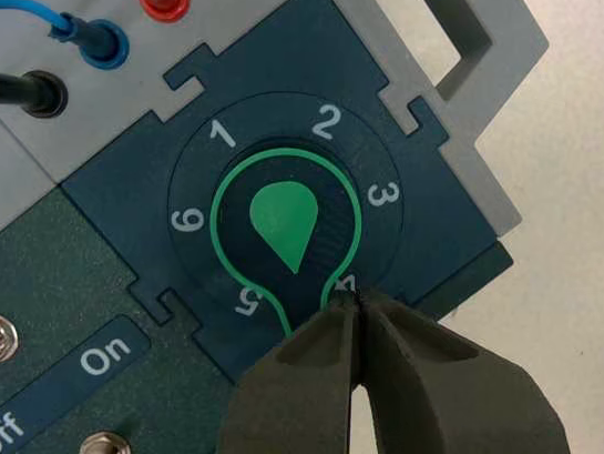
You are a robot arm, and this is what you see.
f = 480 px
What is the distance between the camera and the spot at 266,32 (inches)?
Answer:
Depth: 5.6 inches.
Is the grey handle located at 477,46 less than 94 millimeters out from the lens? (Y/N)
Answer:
N
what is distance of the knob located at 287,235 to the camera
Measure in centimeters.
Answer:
It's about 13.1 centimeters away.
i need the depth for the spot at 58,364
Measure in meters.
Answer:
0.159 meters.
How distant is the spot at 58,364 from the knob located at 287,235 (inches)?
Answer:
I'd say 3.6 inches.
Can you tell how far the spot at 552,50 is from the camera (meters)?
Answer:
Roughly 0.228 meters from the viewpoint.
